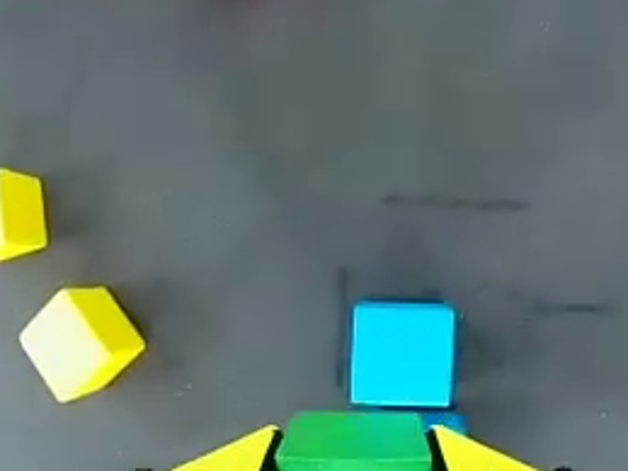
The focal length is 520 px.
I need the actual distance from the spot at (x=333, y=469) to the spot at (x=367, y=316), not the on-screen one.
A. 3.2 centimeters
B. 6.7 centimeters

B

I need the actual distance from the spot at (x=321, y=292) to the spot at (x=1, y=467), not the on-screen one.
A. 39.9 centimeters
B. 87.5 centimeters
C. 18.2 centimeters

C

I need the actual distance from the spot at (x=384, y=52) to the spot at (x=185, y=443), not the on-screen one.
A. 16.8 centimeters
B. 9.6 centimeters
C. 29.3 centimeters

A

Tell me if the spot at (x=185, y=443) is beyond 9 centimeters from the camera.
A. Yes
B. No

A

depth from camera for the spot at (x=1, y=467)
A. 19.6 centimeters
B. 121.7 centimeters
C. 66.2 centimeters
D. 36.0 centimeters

A

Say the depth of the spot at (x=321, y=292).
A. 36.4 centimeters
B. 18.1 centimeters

B

